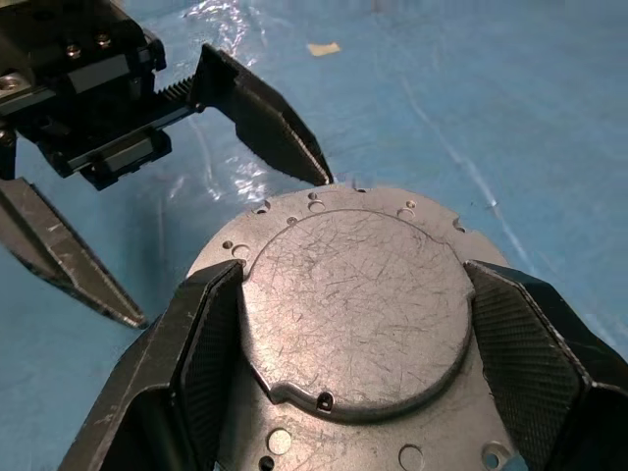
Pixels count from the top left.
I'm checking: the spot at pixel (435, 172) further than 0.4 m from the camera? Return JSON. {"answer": false}
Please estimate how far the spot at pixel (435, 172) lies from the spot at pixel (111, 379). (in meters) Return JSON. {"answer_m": 0.200}
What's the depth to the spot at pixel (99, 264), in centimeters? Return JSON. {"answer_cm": 10.2}
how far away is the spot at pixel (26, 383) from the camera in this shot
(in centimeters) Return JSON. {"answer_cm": 17.2}
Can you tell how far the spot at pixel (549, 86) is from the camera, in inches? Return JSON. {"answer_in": 10.2}
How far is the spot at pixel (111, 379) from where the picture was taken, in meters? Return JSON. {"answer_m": 0.063}
